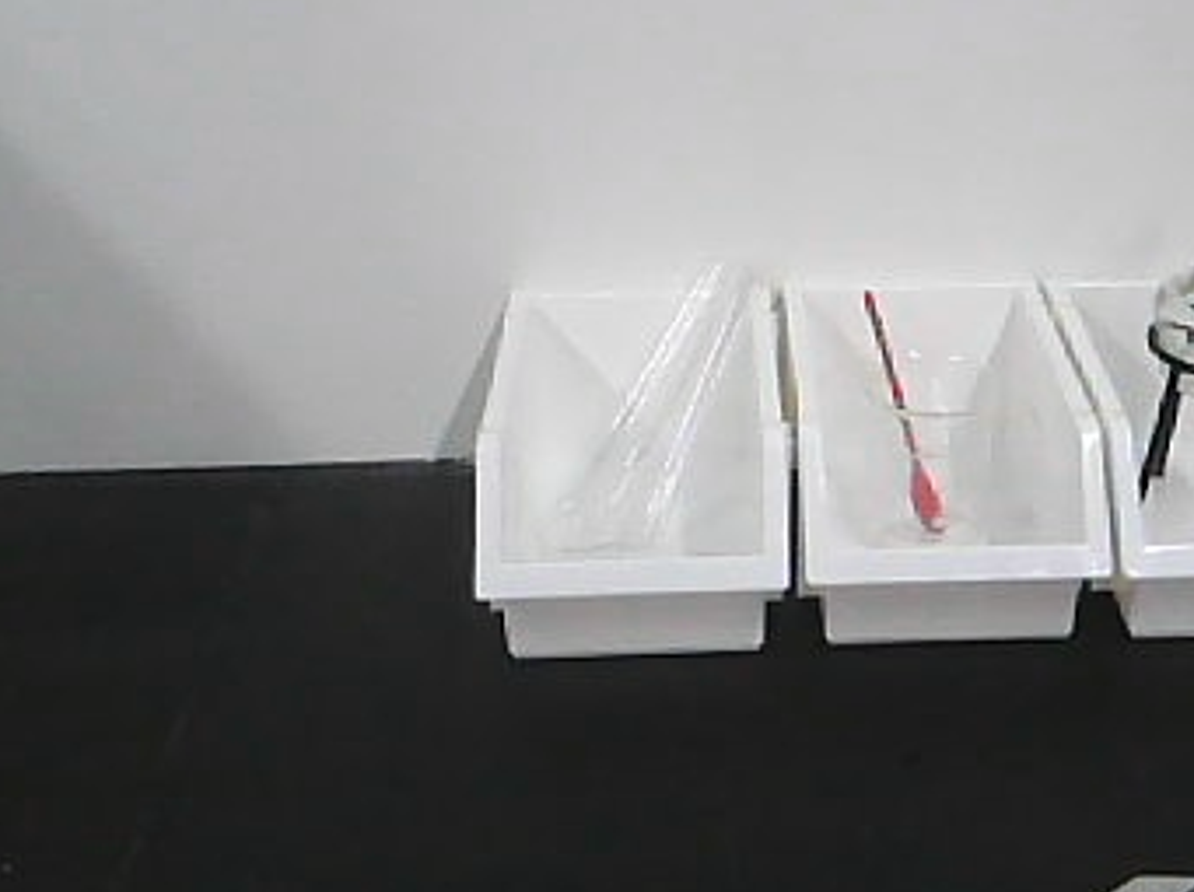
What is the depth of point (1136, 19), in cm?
98.2
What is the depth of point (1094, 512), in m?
0.870
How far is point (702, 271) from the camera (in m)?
1.026
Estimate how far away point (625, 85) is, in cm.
98.0
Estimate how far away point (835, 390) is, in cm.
105.6
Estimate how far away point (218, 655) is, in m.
0.902
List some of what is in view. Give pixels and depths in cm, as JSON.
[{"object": "clear glass tubes", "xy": [621, 487], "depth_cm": 101.1}, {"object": "small beaker in bin", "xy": [947, 449], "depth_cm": 99.8}, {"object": "black metal tripod stand", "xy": [1167, 404], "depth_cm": 105.0}, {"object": "red glass dropper", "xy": [926, 494], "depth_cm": 98.8}]
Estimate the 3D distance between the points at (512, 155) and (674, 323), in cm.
13.6
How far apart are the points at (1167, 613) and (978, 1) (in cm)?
35.5
